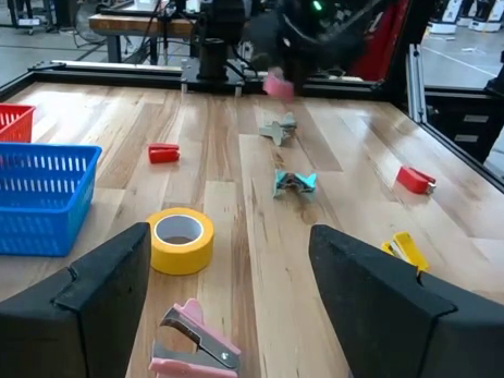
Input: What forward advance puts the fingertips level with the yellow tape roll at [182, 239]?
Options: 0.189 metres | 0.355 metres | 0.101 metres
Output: 0.189 metres
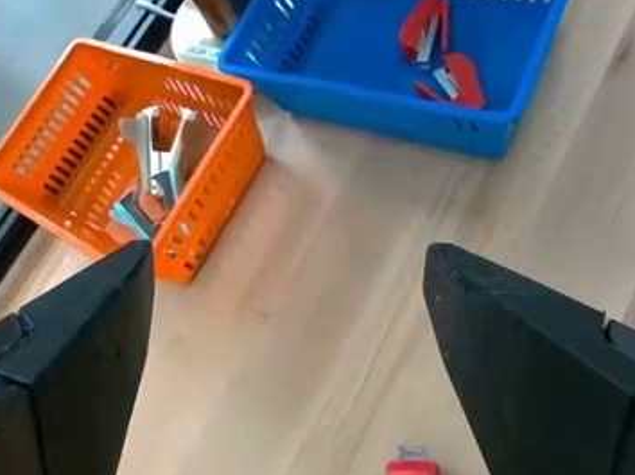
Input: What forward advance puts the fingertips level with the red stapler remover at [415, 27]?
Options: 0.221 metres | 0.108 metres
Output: 0.221 metres
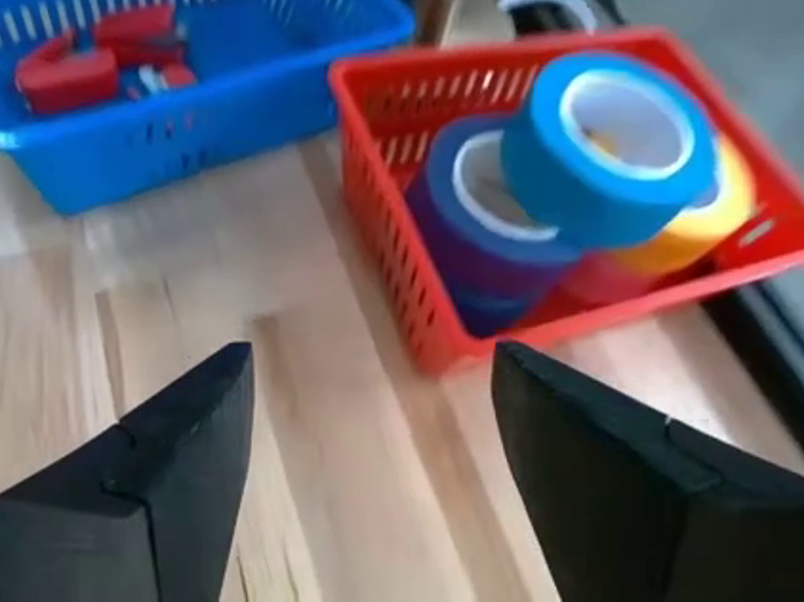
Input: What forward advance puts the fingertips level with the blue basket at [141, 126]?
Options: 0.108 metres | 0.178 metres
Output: 0.108 metres
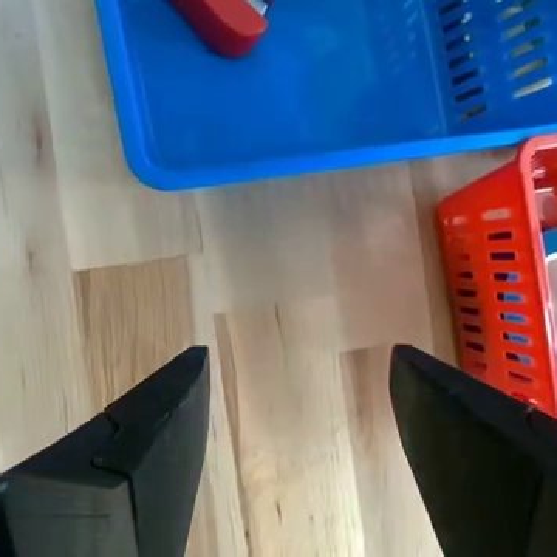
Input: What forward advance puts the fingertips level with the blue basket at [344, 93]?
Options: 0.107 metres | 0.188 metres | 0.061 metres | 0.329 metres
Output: 0.107 metres
